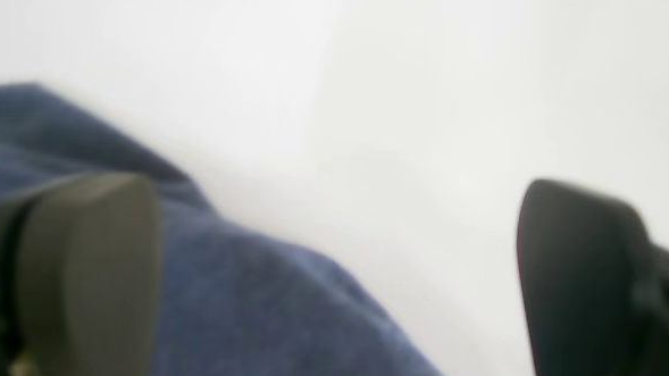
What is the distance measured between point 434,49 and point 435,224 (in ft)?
0.189

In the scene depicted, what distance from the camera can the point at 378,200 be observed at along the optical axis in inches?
7.86

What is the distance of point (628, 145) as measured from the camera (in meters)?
0.185

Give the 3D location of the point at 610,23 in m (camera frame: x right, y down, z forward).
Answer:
(0.084, -0.050, 0.196)

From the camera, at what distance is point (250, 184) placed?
0.213m

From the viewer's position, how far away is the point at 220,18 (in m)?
0.229

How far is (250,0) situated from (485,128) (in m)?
0.095

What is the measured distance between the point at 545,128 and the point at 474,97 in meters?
0.024

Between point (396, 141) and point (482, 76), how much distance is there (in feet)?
0.109

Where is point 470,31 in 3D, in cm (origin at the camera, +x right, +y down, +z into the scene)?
(4.4, -5.0, 20.6)

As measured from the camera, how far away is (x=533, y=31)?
7.93 inches

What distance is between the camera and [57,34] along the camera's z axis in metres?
0.244

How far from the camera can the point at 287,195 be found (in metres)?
0.209

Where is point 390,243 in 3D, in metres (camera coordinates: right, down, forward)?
(0.017, 0.018, 0.195)

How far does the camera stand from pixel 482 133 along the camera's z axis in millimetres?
197

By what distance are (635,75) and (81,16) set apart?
0.642ft

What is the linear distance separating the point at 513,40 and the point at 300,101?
0.234 ft

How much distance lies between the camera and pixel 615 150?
18.6 cm
